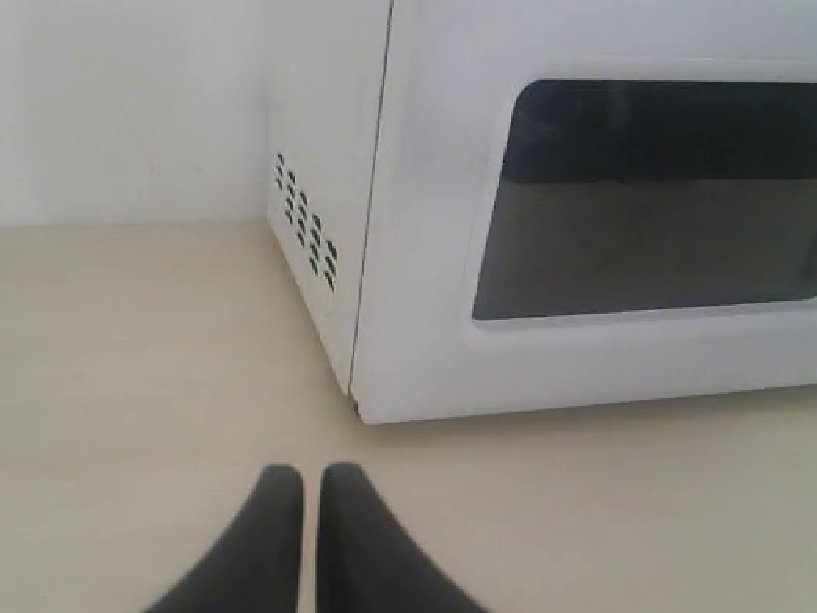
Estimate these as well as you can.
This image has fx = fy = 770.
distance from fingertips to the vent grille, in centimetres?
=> 41.6cm
